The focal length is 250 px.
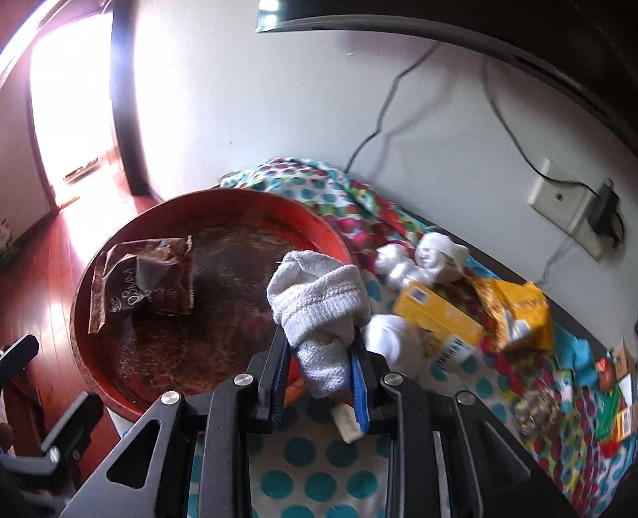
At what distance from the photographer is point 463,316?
0.652 ft

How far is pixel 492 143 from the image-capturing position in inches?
10.65

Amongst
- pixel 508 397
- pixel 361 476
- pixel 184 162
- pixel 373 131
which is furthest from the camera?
pixel 184 162

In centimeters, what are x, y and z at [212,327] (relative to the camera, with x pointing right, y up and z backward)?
(-10.5, -5.6, -22.3)

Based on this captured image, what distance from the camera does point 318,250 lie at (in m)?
0.316

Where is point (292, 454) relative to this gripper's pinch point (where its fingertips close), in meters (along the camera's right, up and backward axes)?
(-0.022, -0.107, -0.022)

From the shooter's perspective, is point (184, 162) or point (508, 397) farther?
point (184, 162)

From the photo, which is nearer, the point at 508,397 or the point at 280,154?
the point at 508,397

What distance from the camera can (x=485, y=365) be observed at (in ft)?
0.705

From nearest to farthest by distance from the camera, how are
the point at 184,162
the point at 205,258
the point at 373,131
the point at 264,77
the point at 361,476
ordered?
1. the point at 361,476
2. the point at 205,258
3. the point at 373,131
4. the point at 264,77
5. the point at 184,162

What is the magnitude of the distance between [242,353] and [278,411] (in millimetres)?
148

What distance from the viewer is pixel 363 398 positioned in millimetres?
75

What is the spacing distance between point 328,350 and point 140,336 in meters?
0.218

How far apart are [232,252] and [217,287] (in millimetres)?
60

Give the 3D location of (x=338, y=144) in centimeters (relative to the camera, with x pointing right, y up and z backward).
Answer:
(3.9, 25.6, -45.0)

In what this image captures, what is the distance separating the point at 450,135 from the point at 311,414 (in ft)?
1.382

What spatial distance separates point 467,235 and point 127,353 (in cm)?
52.3

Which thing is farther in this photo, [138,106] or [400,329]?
[138,106]

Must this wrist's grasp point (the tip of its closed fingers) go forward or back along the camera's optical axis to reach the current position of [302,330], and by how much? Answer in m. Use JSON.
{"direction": "back", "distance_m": 0.027}

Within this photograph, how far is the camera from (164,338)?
20.4 centimetres

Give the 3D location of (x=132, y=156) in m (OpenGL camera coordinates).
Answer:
(-1.513, 0.924, -1.403)

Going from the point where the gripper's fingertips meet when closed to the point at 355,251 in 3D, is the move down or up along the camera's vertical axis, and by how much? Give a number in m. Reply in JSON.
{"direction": "up", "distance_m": 0.060}

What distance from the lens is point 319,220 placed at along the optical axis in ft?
1.007

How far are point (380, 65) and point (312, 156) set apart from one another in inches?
10.09

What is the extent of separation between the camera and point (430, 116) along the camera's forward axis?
0.312m

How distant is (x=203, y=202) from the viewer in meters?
0.339

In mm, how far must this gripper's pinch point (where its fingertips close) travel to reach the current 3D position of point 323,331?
28
